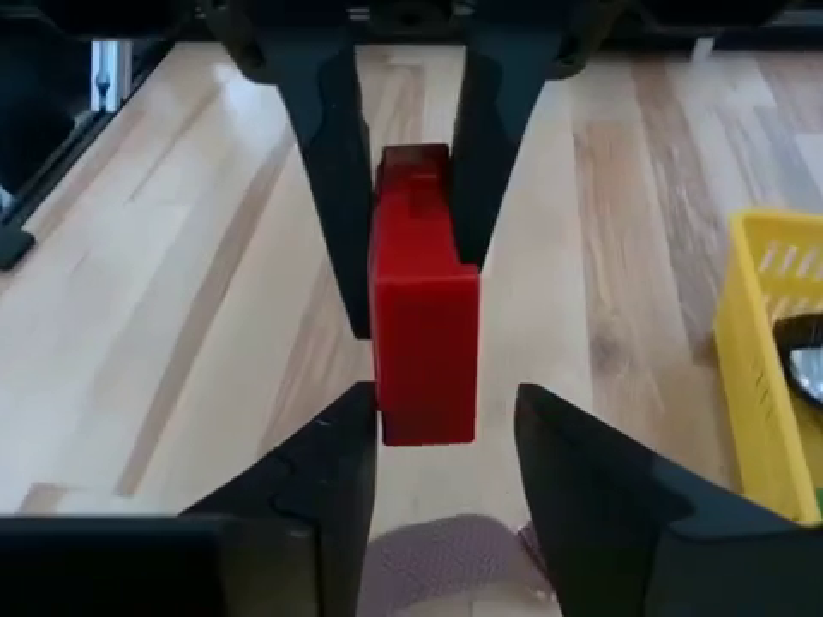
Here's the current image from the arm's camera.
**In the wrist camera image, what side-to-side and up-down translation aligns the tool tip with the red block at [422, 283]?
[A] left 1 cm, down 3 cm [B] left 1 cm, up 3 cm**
[B]

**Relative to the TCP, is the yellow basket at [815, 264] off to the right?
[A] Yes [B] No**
[A]

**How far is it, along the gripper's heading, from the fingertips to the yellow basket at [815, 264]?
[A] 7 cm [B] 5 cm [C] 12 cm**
[C]

